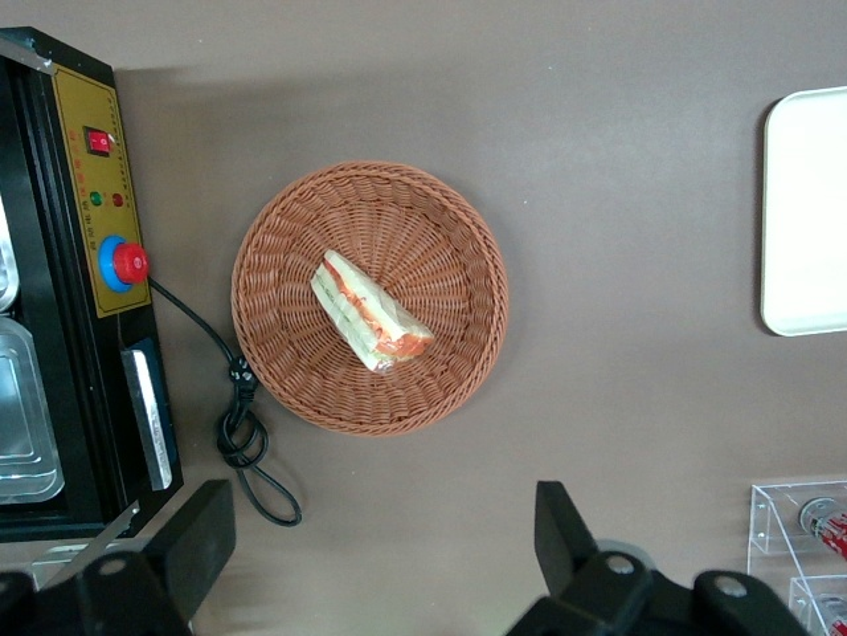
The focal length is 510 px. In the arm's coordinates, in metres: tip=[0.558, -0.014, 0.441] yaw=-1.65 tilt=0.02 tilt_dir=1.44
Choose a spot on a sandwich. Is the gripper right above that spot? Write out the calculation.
Sandwich: pixel (372, 312)
Going straight down, the gripper lands at: (423, 309)
Offset right in the image: about -0.046 m
Offset up in the image: about 0.009 m
Image right, in the arm's axes = (cos(yaw), sin(yaw)) = (cos(-1.65), sin(-1.65)) = (-0.079, -0.997)
Image up, in the arm's axes = (-sin(yaw), cos(yaw)) = (0.997, -0.079)
Move = offset right * image right + offset up * image up = -0.046 * (-0.079, -0.997) + 0.009 * (0.997, -0.079) = (0.013, 0.045) m
Target = tip + move = (0.558, -0.014) + (0.013, 0.045) = (0.571, 0.031) m
Length of the move = sqrt(0.013^2 + 0.045^2) = 0.047 m
Lined up (within 0.02 m)? 0.047 >= 0.02, so no
